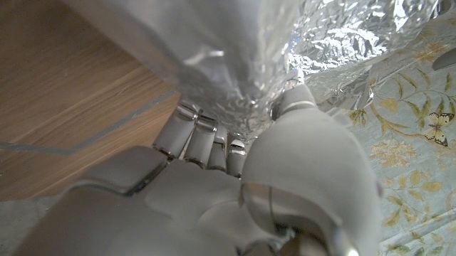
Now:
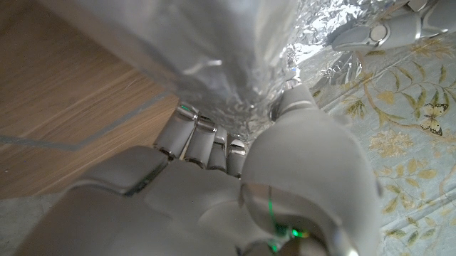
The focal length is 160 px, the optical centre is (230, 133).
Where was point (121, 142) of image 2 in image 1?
[117, 147]
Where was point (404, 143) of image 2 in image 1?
[407, 153]
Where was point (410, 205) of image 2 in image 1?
[414, 219]
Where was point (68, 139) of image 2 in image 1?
[62, 144]
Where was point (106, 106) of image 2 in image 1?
[99, 112]
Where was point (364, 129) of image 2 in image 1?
[365, 137]
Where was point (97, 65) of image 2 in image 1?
[87, 71]
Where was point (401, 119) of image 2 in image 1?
[404, 128]
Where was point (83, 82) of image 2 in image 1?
[74, 88]
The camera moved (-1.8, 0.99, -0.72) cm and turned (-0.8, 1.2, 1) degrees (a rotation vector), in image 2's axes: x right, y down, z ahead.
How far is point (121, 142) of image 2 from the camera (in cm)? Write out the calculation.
In image 1: (117, 147)
Lens distortion: small
With the camera's turn undone = (117, 147) rotated by (0.8, -1.2, -1) degrees = (112, 147)
Disparity in x = 112 - 121 = -9 px, too small to triangulate
Estimated depth ≈ 42.0 cm
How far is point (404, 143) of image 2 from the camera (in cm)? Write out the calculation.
In image 1: (407, 153)
Lens distortion: small
With the camera's turn undone = (407, 153) rotated by (0.8, -1.2, -1) degrees = (400, 147)
Disparity in x = 400 - 404 = -4 px, too small to triangulate
Estimated depth ≈ 43.0 cm
